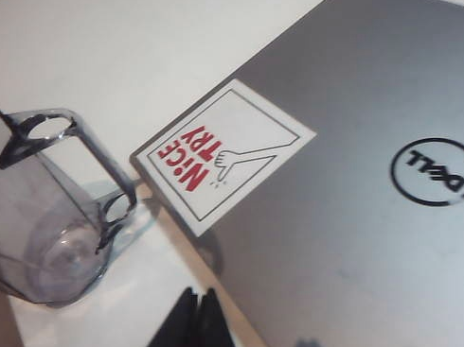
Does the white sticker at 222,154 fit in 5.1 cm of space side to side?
nope
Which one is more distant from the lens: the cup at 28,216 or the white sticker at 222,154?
the white sticker
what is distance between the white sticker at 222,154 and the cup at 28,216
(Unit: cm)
11.3 cm
